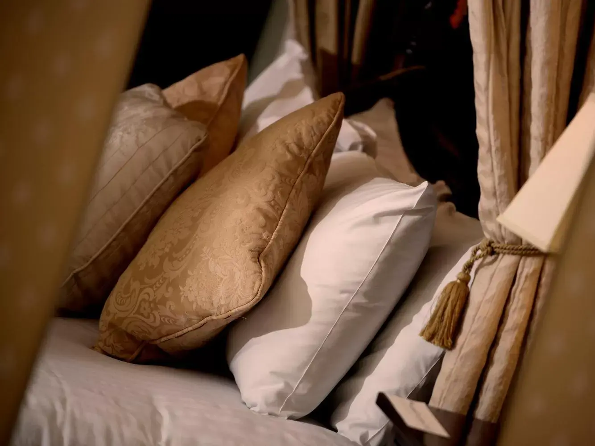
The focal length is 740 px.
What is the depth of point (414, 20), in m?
1.83
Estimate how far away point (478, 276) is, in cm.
110.4
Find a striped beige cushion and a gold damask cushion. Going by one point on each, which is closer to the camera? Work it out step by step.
Striped beige cushion: at (130, 193), depth: about 134.6 cm
Gold damask cushion: at (223, 239), depth: about 115.5 cm
Depths: 115.5 < 134.6
Answer: gold damask cushion
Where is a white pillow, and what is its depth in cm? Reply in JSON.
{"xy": [331, 288], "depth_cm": 115.1}
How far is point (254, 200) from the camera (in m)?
1.18
